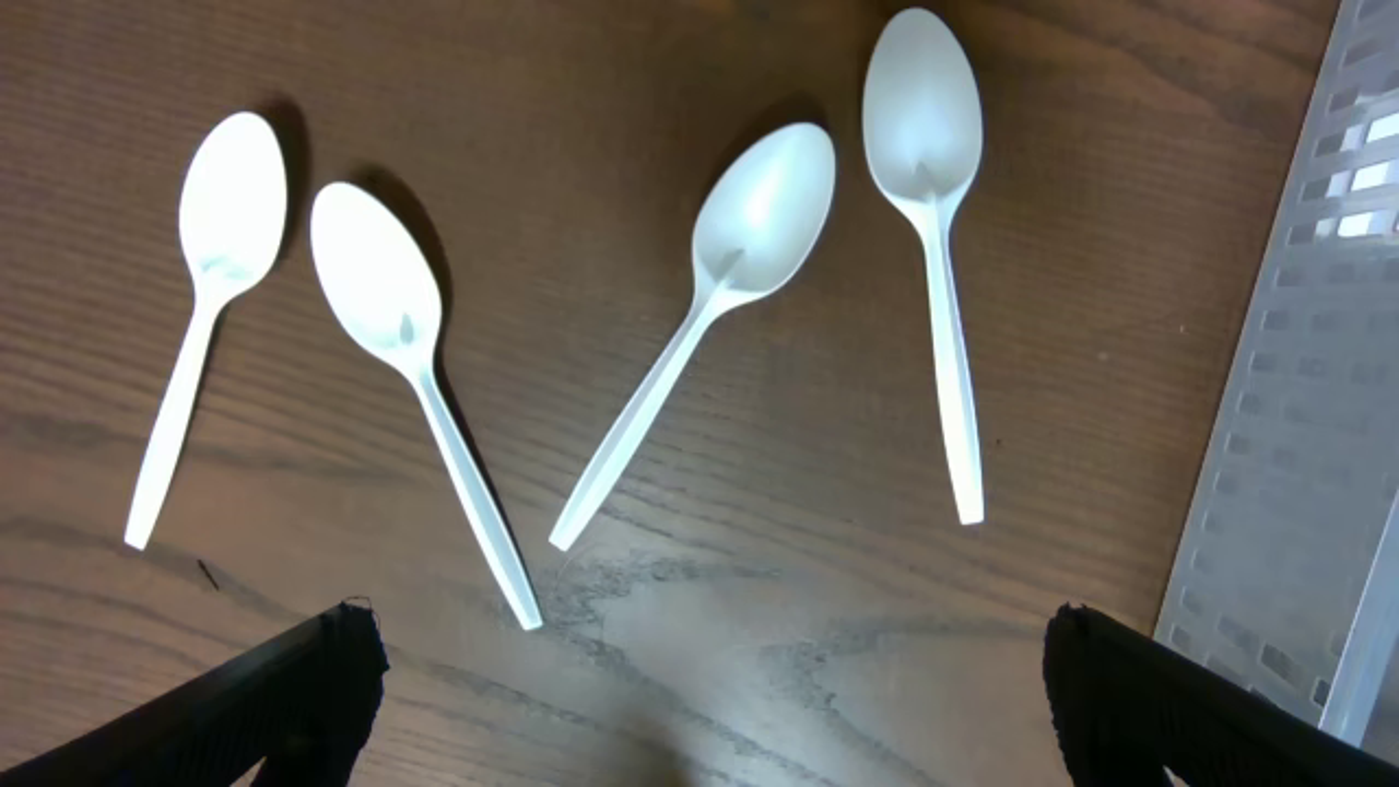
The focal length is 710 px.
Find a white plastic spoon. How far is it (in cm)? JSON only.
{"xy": [766, 208], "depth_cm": 22.9}
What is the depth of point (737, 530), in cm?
25.3
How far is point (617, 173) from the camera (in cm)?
24.0
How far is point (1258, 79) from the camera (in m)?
0.226
